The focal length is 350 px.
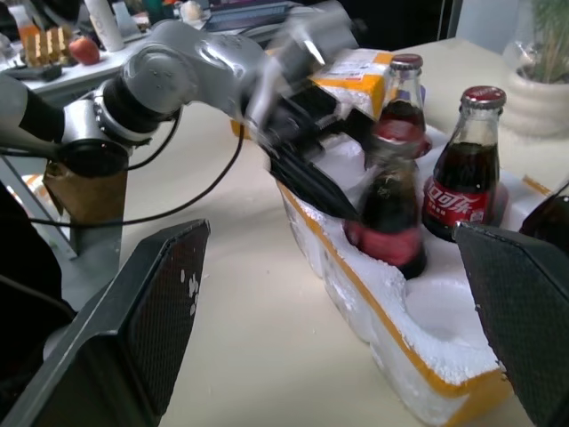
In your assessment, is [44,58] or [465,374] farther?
[44,58]

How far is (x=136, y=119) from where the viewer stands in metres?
0.33

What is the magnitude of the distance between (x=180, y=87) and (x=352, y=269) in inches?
8.00

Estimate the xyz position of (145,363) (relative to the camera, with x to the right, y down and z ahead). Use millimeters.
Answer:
(-24, 27, 62)

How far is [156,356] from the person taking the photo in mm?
66

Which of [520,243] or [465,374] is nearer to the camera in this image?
[520,243]

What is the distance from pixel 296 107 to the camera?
0.26 meters

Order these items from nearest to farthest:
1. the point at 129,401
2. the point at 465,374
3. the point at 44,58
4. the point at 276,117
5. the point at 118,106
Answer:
the point at 129,401 → the point at 465,374 → the point at 276,117 → the point at 118,106 → the point at 44,58

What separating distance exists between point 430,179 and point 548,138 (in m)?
0.37

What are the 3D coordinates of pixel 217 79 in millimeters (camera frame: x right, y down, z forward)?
(-51, -108, 285)

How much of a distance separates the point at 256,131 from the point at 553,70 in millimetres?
470

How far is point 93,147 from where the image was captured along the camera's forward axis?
33.6cm

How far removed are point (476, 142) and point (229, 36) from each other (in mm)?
215

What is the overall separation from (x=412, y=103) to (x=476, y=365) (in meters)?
0.24

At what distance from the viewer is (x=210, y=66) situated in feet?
0.91

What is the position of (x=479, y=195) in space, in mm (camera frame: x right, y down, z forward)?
(156, -14, 273)

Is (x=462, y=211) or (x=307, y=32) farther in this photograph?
(x=462, y=211)

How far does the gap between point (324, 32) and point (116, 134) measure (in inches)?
8.83

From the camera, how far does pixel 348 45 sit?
0.23m

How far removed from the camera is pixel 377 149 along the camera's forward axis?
233 mm

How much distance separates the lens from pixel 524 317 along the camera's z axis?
0.231 ft

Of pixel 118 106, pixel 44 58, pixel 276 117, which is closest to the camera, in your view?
pixel 276 117

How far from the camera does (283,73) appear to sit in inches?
9.63
